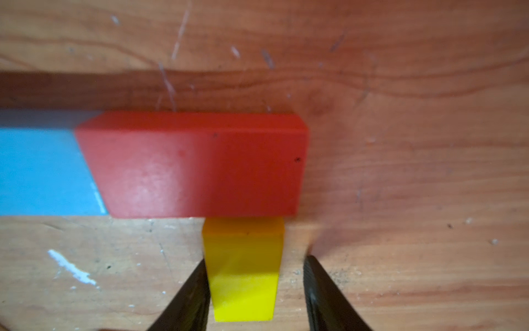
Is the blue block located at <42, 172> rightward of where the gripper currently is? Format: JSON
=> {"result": false}
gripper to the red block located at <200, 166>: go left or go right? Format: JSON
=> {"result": "left"}
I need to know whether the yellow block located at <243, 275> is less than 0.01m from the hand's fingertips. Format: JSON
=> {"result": false}
